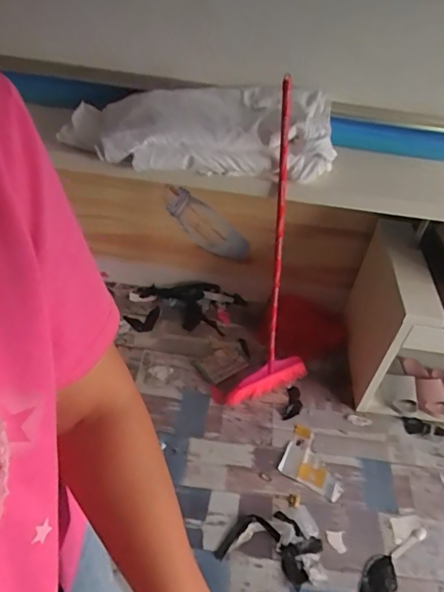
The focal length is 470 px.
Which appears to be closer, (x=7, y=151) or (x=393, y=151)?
(x=7, y=151)

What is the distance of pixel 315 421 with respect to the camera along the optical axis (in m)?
1.618

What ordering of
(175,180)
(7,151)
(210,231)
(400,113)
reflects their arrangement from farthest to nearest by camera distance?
(210,231)
(400,113)
(175,180)
(7,151)

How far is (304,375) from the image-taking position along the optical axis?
1.772m

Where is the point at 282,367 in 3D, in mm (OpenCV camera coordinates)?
(218, 258, 1682)

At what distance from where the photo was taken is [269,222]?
171.5cm

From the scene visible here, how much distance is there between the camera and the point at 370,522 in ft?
4.517

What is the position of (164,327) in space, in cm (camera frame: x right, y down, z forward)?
(-22.9, 12.7, 187.2)

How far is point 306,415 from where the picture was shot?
162.7 centimetres

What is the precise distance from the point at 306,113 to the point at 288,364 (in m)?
0.858

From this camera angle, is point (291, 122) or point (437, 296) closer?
point (291, 122)

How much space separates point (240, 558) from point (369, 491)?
0.453 metres

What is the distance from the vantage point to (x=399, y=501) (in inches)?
56.07

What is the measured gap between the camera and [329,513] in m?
1.386

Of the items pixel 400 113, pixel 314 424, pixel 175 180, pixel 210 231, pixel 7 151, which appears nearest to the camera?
pixel 7 151

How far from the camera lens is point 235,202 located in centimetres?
168.0

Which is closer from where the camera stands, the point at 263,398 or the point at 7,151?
the point at 7,151

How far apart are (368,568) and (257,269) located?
1078 millimetres

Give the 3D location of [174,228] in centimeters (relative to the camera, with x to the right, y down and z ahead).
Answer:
(-18.7, -26.6, 184.6)

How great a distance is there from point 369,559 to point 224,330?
94.4 cm

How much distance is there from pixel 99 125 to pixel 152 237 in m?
0.596

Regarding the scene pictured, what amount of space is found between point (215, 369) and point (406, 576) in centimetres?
85.8

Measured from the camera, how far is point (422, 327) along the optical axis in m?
1.367
